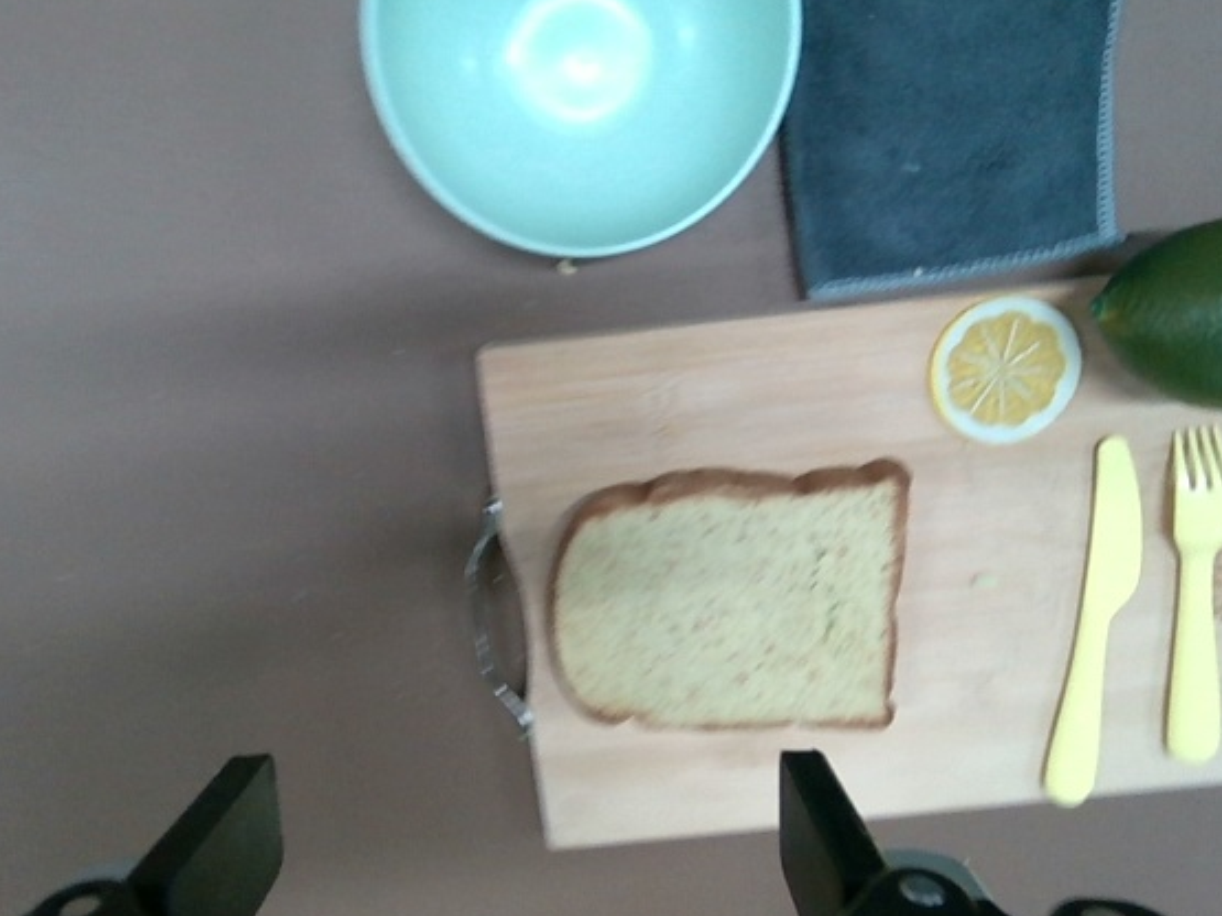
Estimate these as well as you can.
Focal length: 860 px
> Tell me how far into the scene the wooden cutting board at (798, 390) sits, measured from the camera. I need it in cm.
33.7 cm
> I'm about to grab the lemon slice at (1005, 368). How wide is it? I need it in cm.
5.8 cm
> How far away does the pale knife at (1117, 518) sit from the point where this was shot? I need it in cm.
35.2 cm
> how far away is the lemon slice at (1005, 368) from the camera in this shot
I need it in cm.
33.2 cm
